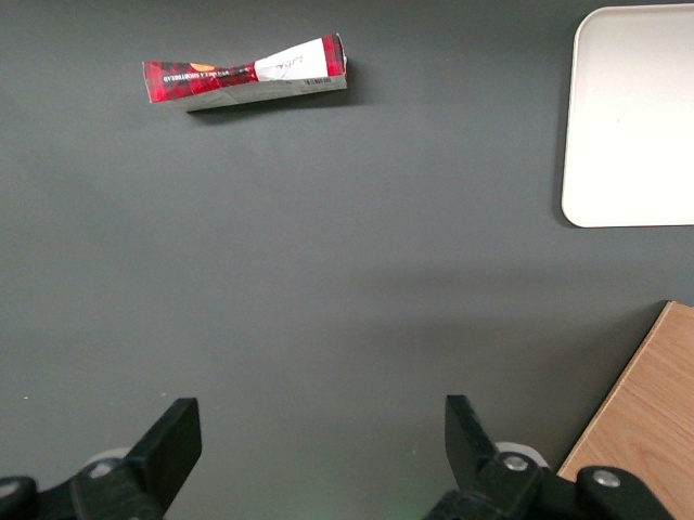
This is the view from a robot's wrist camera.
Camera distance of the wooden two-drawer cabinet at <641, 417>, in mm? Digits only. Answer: 540
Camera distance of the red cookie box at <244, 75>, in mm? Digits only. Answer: 438
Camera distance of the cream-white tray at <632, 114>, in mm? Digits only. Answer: 532
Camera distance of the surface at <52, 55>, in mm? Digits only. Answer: 534
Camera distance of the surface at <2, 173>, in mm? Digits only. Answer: 566
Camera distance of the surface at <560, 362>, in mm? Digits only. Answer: 605
